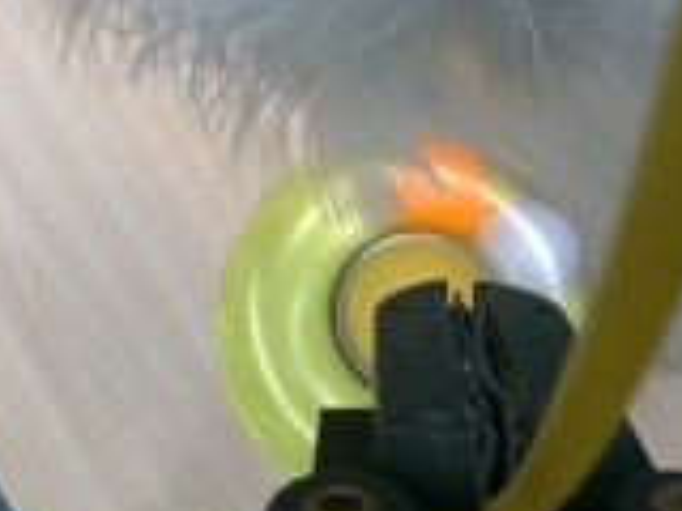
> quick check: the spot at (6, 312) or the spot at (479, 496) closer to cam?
the spot at (479, 496)
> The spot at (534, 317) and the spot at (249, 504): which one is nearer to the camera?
the spot at (534, 317)
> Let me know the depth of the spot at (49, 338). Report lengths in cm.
about 41.2 cm
